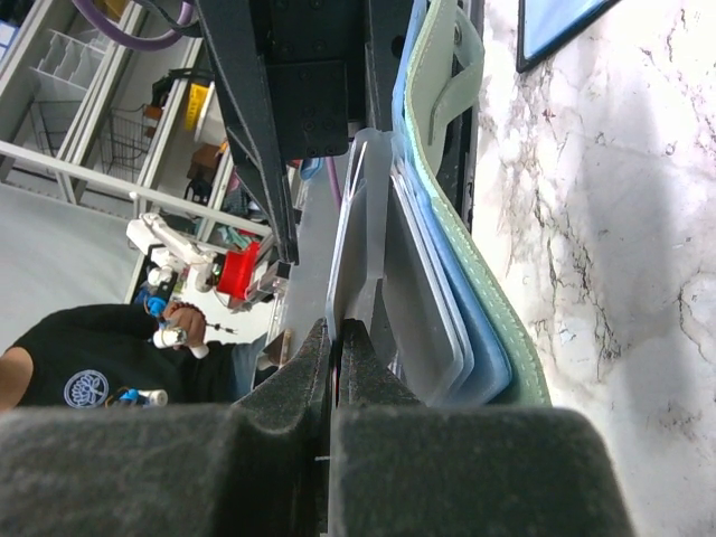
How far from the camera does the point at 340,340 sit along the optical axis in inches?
4.87

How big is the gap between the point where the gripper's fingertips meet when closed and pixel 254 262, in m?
0.983

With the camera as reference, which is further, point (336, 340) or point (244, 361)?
point (244, 361)

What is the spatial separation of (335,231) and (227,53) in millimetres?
498

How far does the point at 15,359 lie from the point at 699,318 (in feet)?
4.066

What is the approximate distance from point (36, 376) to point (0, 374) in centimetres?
6.4

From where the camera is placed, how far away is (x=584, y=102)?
270mm

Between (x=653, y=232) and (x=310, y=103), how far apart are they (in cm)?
17.6

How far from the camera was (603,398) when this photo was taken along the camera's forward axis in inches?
8.18

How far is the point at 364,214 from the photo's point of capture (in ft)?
0.434

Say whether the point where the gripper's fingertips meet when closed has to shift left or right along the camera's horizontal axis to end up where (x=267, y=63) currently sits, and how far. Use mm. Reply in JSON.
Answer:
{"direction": "left", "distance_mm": 36}

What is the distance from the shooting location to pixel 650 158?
0.219 meters

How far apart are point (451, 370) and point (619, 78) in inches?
9.19

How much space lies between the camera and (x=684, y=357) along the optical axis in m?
0.181

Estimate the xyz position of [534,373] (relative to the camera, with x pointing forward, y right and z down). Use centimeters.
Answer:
(9.7, 3.8, 2.2)

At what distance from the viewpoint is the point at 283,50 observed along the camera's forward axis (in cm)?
19.4

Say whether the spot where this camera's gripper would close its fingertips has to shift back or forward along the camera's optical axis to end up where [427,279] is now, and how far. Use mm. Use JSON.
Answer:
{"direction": "back", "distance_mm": 34}

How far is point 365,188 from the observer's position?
0.419 ft

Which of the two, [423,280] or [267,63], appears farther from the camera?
[267,63]

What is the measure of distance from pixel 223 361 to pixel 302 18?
1.081 metres

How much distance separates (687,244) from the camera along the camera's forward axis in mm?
191

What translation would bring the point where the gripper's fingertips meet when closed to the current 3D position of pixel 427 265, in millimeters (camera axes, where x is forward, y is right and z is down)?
(-34, 23, -21)

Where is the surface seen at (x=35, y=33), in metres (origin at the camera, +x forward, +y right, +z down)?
(1.972, -1.483, -1.085)

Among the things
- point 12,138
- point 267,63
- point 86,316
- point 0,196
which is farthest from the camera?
point 0,196

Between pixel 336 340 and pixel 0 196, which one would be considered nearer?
pixel 336 340

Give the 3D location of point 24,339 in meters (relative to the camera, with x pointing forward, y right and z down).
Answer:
(1.038, -0.809, 0.162)

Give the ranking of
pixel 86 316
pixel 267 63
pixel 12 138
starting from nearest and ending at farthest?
pixel 267 63 → pixel 86 316 → pixel 12 138
